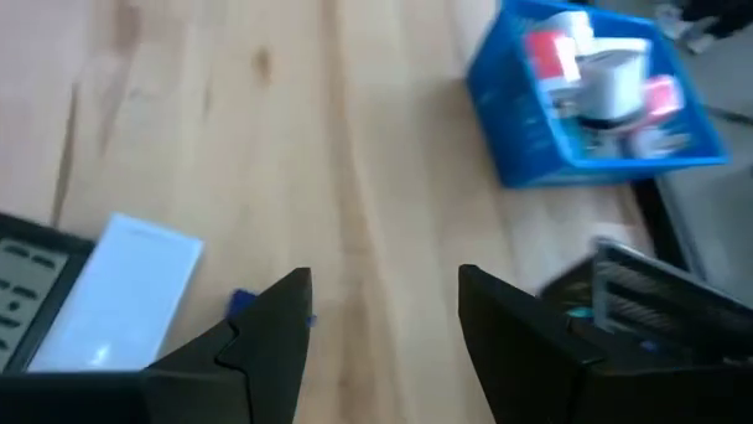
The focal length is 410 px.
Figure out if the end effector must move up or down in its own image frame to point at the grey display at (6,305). Down.
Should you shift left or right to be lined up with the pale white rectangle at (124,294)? Left.
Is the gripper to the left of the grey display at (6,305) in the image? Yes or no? No.
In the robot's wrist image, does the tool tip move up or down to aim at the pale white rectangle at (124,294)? Down.
